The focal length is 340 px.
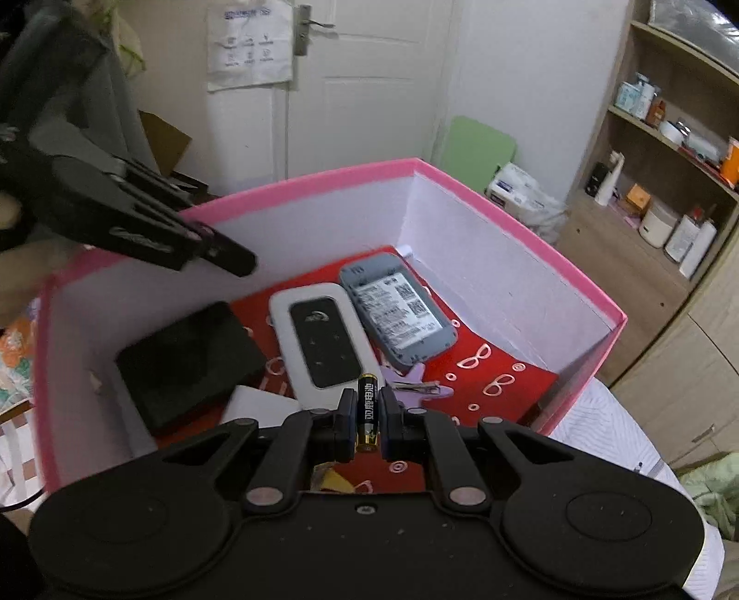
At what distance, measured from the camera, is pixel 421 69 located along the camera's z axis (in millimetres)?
1230

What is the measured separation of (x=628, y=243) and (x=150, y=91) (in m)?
1.52

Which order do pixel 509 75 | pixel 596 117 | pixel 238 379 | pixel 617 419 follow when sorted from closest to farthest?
pixel 238 379, pixel 617 419, pixel 596 117, pixel 509 75

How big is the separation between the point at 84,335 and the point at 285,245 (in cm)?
16.7

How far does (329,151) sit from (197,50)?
0.72 meters

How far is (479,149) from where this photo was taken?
140.9cm

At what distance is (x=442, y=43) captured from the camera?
1.16 meters

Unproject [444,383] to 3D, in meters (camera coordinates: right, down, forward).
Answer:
(0.057, 0.044, 0.243)

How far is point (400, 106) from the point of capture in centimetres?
133.3

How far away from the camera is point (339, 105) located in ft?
3.87

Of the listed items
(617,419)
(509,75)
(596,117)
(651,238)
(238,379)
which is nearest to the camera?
(238,379)

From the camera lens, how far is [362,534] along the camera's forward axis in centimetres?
4.9

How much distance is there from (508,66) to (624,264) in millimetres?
990

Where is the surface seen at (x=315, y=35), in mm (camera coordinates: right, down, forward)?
(-175, -1024, 894)

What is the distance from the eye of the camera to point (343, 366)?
0.24 metres

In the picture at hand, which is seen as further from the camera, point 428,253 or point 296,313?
point 428,253

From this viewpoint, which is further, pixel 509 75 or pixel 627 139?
pixel 509 75

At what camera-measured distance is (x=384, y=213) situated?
29.8cm

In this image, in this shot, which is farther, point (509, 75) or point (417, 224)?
point (509, 75)

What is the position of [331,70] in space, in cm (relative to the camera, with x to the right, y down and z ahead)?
(-12.5, -95.4, 104.1)

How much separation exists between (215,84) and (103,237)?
1105mm

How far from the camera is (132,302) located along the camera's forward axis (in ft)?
0.65

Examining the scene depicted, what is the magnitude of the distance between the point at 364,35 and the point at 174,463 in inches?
57.64
